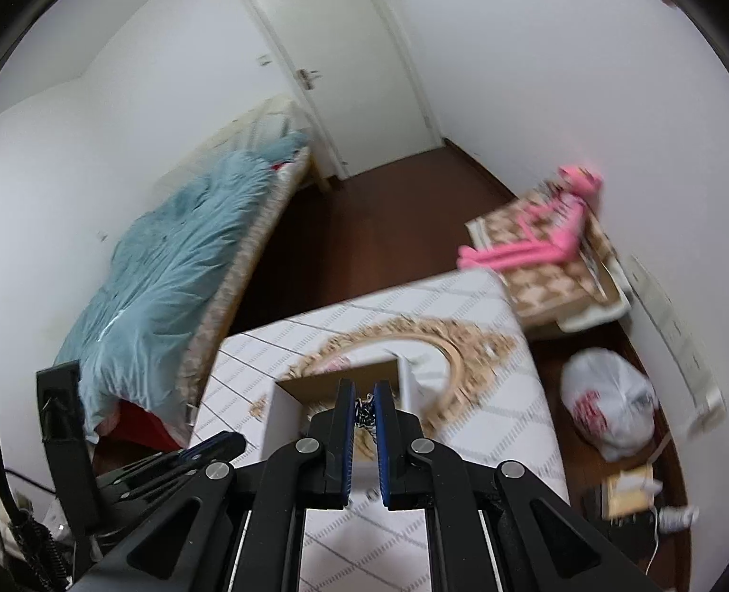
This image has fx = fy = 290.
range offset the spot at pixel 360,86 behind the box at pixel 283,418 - 149 cm.
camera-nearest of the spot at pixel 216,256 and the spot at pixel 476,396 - The spot at pixel 476,396.
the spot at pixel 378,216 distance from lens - 170 cm.
